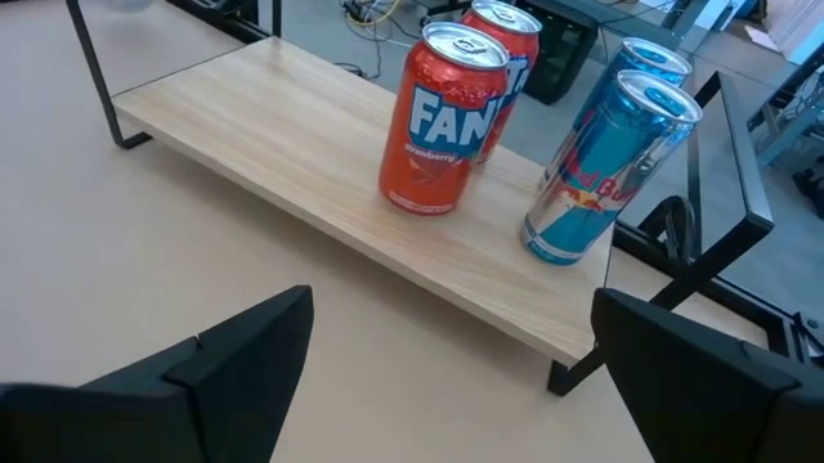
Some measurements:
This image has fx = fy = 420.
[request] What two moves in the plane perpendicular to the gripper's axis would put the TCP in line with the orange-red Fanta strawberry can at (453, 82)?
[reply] right 0.8 centimeters and up 5.2 centimeters
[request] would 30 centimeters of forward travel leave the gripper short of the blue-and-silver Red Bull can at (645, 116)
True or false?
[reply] false
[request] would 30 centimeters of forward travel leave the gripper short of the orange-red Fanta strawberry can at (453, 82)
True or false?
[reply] false
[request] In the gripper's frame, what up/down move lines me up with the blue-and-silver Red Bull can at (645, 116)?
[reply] up 3.5 centimeters
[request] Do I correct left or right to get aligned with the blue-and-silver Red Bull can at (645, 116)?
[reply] right
